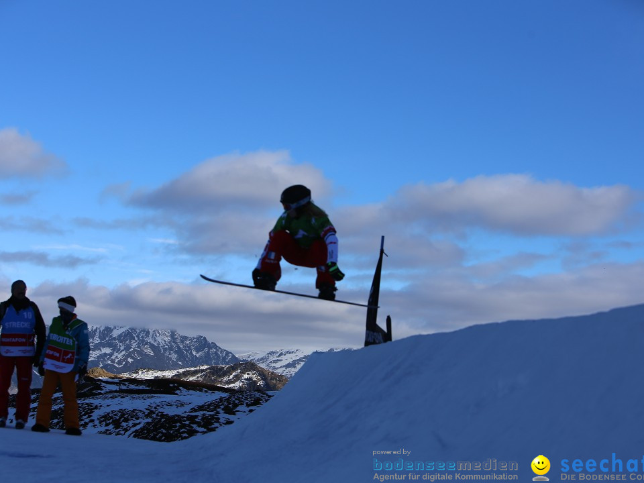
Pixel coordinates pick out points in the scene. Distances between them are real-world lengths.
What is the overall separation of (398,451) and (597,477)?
1750 millimetres

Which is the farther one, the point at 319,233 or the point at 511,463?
the point at 319,233

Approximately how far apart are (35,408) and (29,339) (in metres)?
16.7

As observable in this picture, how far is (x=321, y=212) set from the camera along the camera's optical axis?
32.9 feet

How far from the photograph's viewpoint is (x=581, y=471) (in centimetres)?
404

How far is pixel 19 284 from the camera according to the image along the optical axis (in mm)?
9840

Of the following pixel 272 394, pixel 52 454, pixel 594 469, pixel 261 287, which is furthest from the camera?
pixel 272 394

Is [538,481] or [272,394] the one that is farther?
[272,394]

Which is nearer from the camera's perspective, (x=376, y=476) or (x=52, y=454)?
(x=376, y=476)

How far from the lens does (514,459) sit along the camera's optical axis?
4.40 metres

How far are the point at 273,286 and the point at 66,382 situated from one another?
3398mm

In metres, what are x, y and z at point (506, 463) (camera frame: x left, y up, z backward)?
(-1.27, -1.53, -4.41)

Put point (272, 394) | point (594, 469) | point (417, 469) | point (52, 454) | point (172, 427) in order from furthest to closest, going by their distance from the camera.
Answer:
1. point (272, 394)
2. point (172, 427)
3. point (52, 454)
4. point (417, 469)
5. point (594, 469)

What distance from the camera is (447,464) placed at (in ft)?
15.5

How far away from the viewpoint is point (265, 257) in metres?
10.0

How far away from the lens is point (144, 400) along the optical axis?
22198mm

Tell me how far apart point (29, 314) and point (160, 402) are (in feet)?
39.9

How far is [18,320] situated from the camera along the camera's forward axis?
986cm

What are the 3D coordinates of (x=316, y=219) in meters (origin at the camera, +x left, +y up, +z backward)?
(0.08, 0.35, -9.96)

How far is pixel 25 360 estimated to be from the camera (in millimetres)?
9800

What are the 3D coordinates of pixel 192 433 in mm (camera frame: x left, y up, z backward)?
(2784, -4143, -13879)

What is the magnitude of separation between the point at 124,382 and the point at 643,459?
36.9 meters

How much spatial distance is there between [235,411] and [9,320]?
8.56 meters
